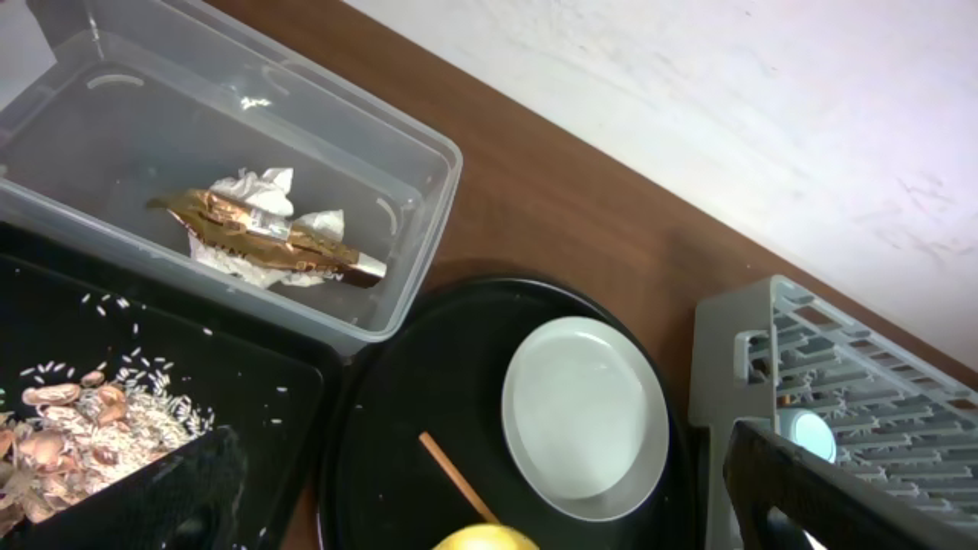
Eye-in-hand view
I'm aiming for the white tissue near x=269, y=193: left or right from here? My answer: left.
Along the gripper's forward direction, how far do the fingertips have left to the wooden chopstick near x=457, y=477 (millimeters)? 231 mm in the pointing direction.
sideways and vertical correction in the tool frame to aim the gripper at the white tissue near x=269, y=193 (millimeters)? The gripper should go 171 mm to the left and 38 mm down.
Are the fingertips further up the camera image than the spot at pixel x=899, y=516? Yep.
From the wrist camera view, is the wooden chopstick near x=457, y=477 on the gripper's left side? yep
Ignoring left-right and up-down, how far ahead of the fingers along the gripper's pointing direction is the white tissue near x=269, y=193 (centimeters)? Something like 30.0 cm.
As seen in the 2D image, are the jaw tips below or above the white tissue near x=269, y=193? The jaw tips appear below the white tissue near x=269, y=193 in the 2D image.
